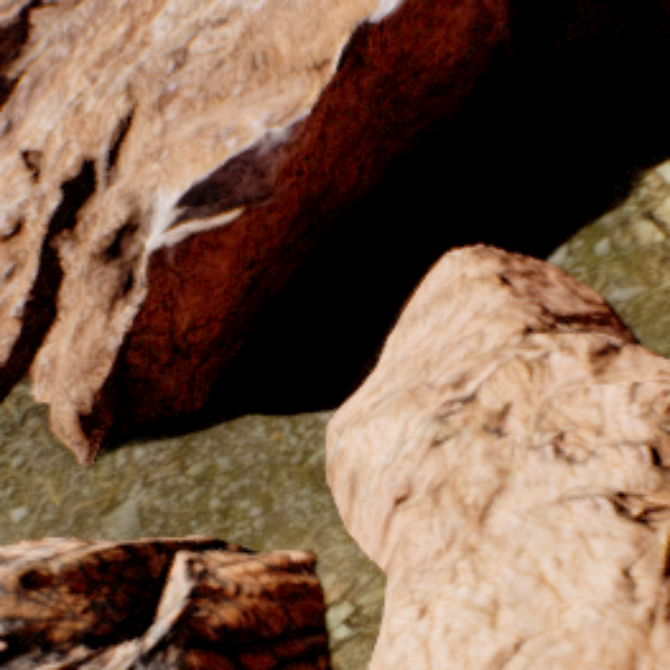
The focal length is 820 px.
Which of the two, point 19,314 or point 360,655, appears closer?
point 360,655

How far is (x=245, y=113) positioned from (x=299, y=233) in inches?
189

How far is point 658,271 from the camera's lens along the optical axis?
86.1ft

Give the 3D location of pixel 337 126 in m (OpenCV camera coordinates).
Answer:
(0.12, -7.44, 31.70)

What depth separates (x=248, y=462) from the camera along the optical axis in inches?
1043

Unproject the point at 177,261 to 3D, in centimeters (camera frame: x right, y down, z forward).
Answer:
(-515, -221, 2741)

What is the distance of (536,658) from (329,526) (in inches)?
360

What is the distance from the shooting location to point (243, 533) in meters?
24.2

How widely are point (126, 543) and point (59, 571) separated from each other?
79.7 inches

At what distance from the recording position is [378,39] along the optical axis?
3178cm

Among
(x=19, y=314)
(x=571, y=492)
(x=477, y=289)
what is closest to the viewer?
(x=571, y=492)

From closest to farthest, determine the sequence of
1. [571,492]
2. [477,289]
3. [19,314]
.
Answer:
[571,492] → [477,289] → [19,314]

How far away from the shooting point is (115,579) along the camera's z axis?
63.2 ft

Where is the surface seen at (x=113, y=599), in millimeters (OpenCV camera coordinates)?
(-5279, 6378, 18742)

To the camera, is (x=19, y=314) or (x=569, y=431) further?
(x=19, y=314)

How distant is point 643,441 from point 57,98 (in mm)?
46859

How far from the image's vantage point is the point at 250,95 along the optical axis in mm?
35285

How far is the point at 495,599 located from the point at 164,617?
7.26m

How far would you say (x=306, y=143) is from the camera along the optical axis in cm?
3021

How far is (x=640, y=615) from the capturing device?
48.9 feet

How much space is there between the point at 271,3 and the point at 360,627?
96.6 feet

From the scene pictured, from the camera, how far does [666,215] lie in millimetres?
28150

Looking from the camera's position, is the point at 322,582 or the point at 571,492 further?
the point at 322,582
